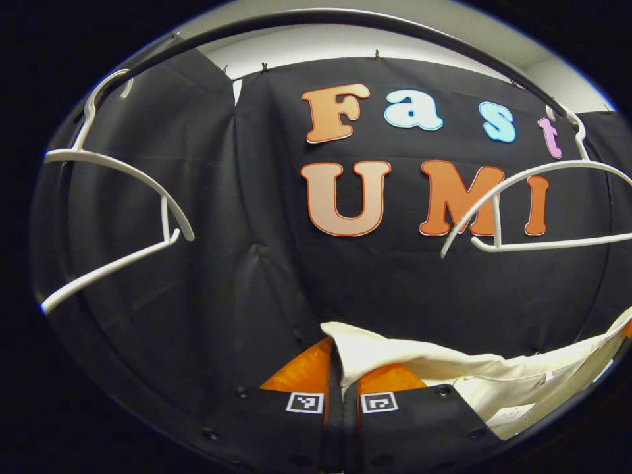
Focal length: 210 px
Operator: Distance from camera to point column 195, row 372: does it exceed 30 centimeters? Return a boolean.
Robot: True
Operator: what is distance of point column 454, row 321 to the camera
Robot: It's 71 centimeters away.
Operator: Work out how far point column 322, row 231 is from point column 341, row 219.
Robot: I get 9 centimeters.
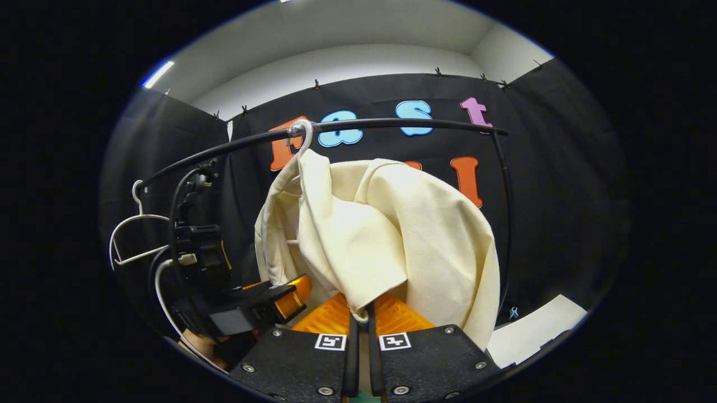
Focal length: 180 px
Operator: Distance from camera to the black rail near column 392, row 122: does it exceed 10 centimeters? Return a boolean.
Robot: True
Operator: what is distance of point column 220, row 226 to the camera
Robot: It's 85 centimeters away.
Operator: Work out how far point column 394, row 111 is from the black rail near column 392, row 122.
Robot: I get 68 centimeters.
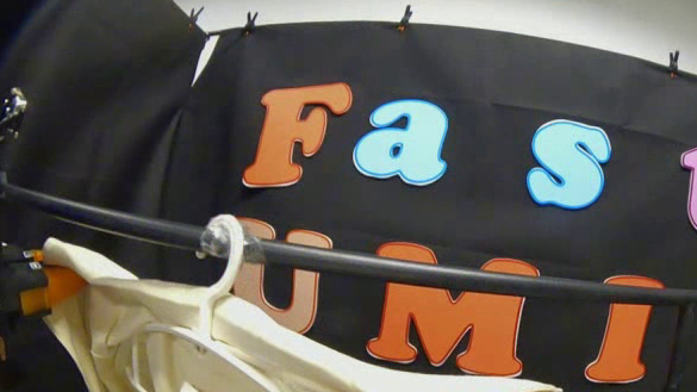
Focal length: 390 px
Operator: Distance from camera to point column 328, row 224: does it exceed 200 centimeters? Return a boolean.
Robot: False
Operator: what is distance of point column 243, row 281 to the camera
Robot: It's 98 centimeters away.
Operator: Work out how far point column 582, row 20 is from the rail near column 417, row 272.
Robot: I get 127 centimeters.
